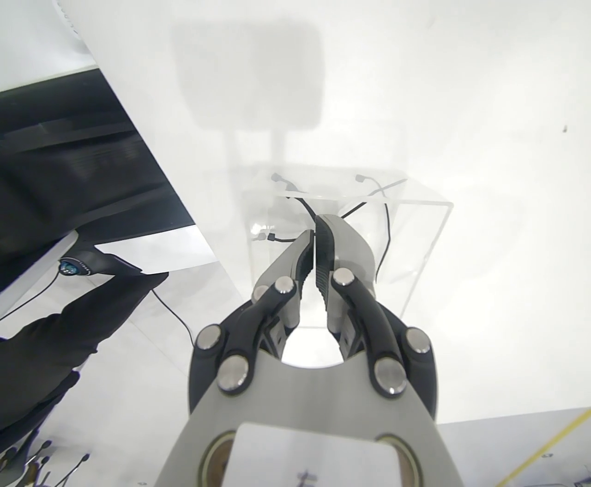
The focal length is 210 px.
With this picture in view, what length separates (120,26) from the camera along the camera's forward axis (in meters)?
0.09

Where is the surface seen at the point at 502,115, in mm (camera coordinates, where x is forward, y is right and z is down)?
(112, 103, -61)

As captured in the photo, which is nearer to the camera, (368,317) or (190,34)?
(368,317)

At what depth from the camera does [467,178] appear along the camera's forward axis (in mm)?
130

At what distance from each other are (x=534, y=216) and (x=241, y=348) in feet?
0.66

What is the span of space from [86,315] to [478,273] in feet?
2.94

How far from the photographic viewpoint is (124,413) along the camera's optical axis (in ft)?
5.51

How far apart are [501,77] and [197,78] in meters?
0.15

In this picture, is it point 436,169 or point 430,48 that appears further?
point 436,169

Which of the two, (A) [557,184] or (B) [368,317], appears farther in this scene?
(A) [557,184]

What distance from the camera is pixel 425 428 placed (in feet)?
0.16

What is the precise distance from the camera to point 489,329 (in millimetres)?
209

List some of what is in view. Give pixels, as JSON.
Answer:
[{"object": "clear stand", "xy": [428, 239]}, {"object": "zip tie", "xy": [304, 206]}]

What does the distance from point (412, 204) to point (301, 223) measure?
0.08m

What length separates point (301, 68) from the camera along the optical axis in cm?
10.0

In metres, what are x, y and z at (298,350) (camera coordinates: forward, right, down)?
(0.222, -0.015, 0.133)

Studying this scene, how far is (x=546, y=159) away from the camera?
0.409 ft

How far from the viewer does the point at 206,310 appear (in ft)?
3.82
